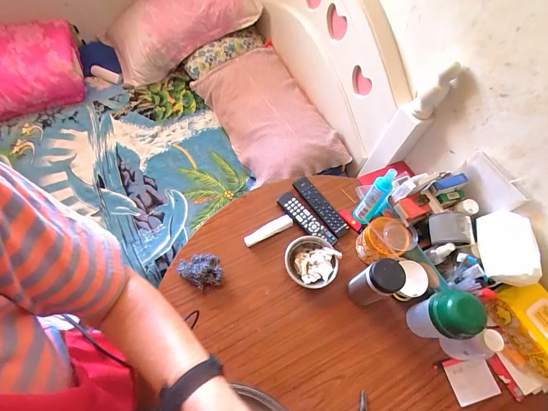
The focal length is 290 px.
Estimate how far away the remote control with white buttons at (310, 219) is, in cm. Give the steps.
Edge pixels: (281, 195), (333, 245)
Actual size across the line of sight ≈ 19.2 cm
Size in the image = √((333 - 281)² + (245 - 195)²) = 72 px
Depth = focal length × actual size / size in the image = 290 × 19.2 / 72 = 77.3 cm
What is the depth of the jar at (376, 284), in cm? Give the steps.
Edge pixels: (349, 297), (402, 267)
Actual size across the line of sight ≈ 13.1 cm
Size in the image = √((402 - 349)² + (297 - 267)²) = 61 px
Depth = focal length × actual size / size in the image = 290 × 13.1 / 61 = 62.3 cm
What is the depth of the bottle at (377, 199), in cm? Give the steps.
Edge pixels: (394, 169), (358, 222)
Actual size across the line of sight ≈ 15.6 cm
Size in the image = √((394 - 358)² + (222 - 169)²) = 64 px
Depth = focal length × actual size / size in the image = 290 × 15.6 / 64 = 70.7 cm
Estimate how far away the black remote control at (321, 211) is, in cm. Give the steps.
Edge pixels: (297, 179), (344, 233)
Actual size across the line of sight ≈ 19.6 cm
Size in the image = √((344 - 297)² + (233 - 179)²) = 72 px
Depth = focal length × actual size / size in the image = 290 × 19.6 / 72 = 78.9 cm
